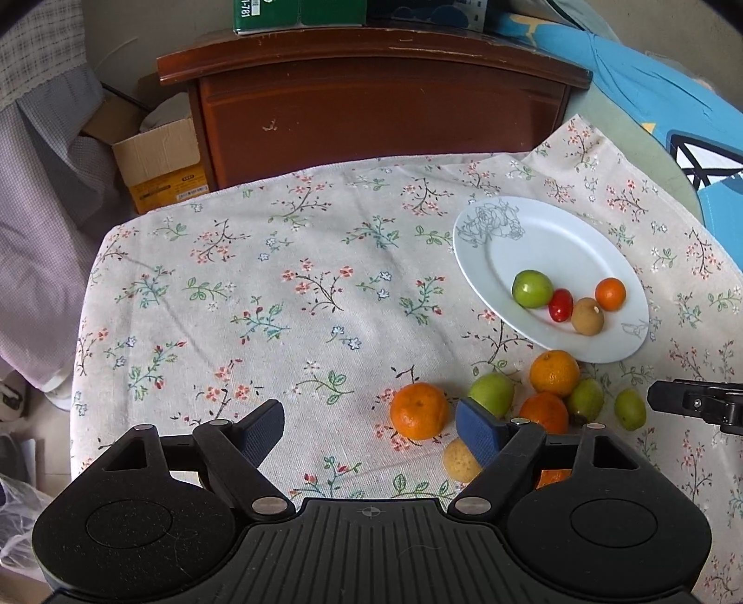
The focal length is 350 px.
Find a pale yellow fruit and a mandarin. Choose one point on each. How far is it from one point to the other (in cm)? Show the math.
Pale yellow fruit: at (458, 460), depth ≈ 16.3 cm
Mandarin: at (419, 410), depth ≈ 17.9 cm
Gap across the image ≈ 3.0 cm
Depth gap = 17.9 - 16.3 = 1.6 cm
Distance = sqrt(gap across the image^2 + depth gap^2) = sqrt(3.0^2 + 1.6^2) = 3.4 cm
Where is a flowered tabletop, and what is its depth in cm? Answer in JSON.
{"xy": [279, 298], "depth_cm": 24.7}
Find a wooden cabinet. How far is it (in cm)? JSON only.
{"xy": [381, 107], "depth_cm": 30.5}
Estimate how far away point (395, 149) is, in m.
0.355
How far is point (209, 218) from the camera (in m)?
0.294
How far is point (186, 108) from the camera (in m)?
0.439
